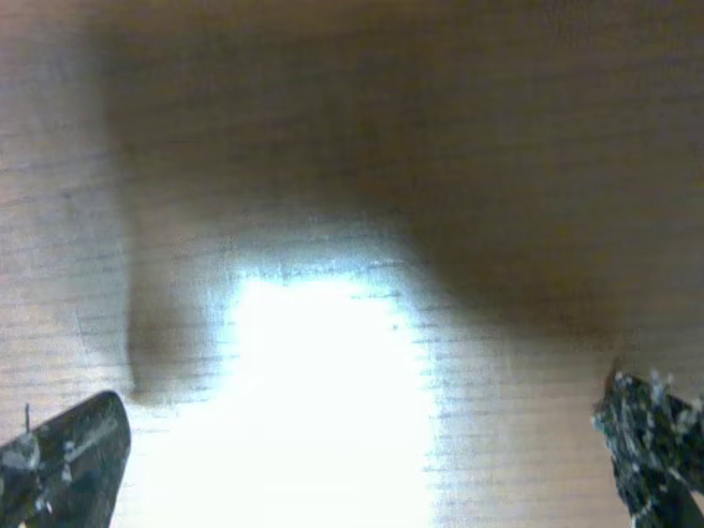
the spot at pixel 625,247 depth from viewpoint ... 8.5 centimeters.
the spot at pixel 286,497 range from camera ... 11.4 centimeters.
depth to the spot at pixel 534,211 ... 8.3 centimeters.
depth reading for the spot at pixel 8,431 ... 11.0 centimeters.
the spot at pixel 280,134 depth (from camera) ... 8.0 centimeters.
the spot at pixel 179,270 z-depth ... 9.1 centimeters.
viewer distance to the spot at pixel 24,50 ... 7.7 centimeters.
Distance (the spot at pixel 534,211, the spot at pixel 179,270) ... 6.6 centimeters.
